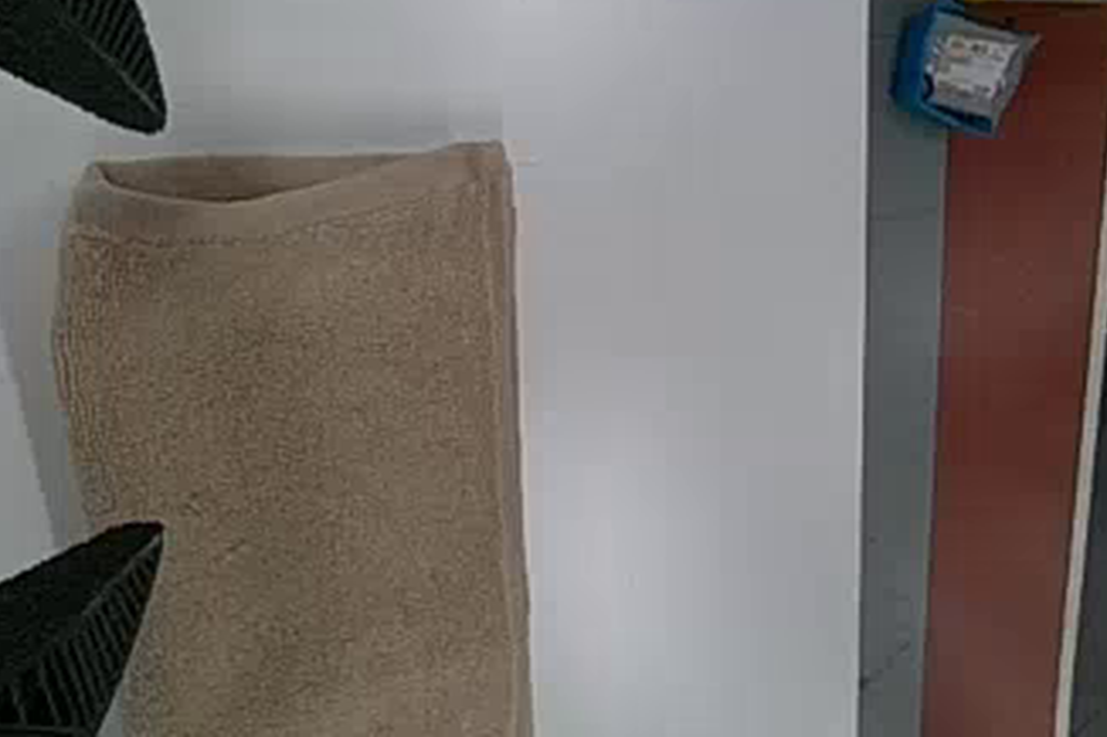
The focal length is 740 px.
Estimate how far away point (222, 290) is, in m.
0.251
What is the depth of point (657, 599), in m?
0.375
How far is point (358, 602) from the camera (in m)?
0.291
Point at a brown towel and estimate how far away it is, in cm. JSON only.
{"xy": [290, 365], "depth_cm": 26.6}
